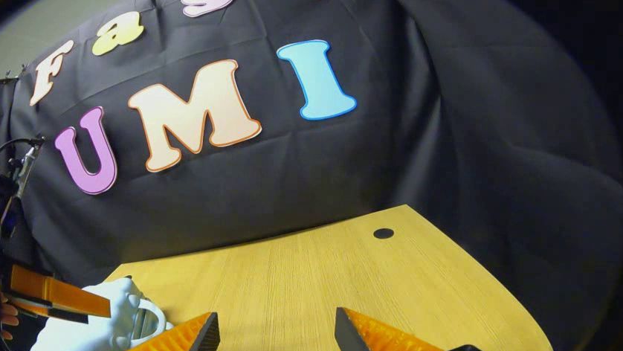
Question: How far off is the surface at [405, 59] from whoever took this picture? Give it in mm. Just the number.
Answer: 693

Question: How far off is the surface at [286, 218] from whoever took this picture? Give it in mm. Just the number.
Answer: 734

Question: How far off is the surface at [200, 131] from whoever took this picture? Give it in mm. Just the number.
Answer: 643

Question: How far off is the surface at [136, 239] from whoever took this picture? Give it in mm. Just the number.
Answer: 649

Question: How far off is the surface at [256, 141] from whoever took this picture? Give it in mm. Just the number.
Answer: 675

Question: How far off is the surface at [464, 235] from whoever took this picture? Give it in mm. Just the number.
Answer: 759

